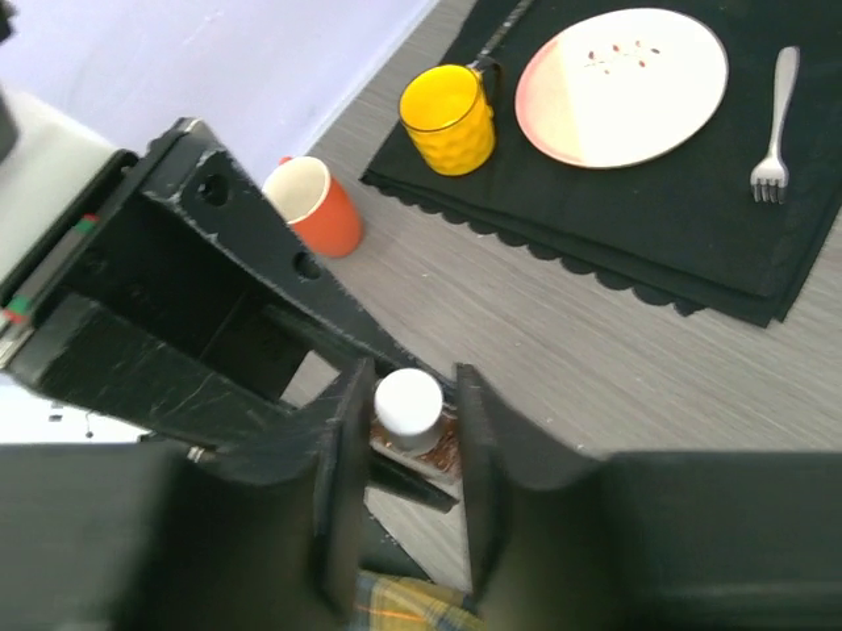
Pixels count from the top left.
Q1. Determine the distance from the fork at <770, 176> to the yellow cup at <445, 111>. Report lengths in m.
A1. 0.313 meters.

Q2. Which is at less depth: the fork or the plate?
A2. The fork.

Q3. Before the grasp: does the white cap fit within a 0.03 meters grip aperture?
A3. Yes.

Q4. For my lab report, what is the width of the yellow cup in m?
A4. 0.097 meters.

